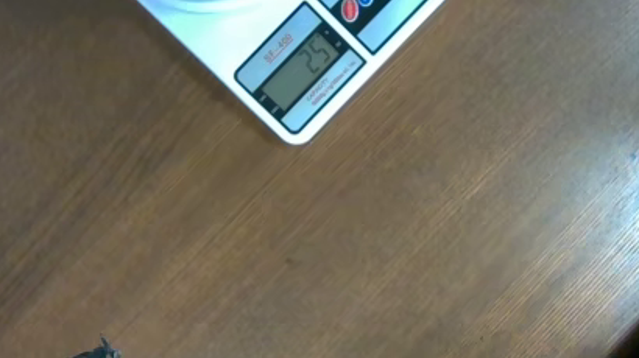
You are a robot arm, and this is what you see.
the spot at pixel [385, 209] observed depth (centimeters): 34
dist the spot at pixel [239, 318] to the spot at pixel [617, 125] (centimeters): 29
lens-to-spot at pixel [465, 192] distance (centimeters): 34
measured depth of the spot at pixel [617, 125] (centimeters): 34
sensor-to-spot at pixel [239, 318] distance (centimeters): 34
